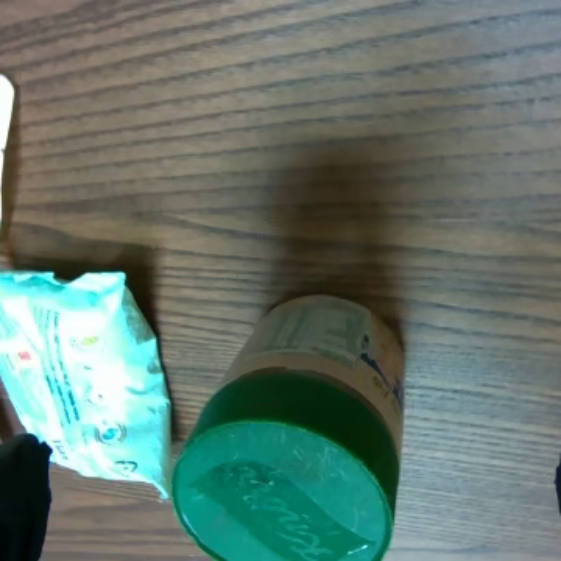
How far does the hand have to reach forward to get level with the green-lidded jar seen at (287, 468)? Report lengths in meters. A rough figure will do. 0.03 meters more.
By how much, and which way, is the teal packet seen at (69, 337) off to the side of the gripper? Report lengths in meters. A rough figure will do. For the teal packet seen at (69, 337): 0.10 meters left.
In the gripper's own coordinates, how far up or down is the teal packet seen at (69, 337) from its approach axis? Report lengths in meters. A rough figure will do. The up/down offset of the teal packet seen at (69, 337) from the tool axis, in the gripper frame, is 0.03 meters down.
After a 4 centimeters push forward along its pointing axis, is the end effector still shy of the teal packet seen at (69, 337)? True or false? true
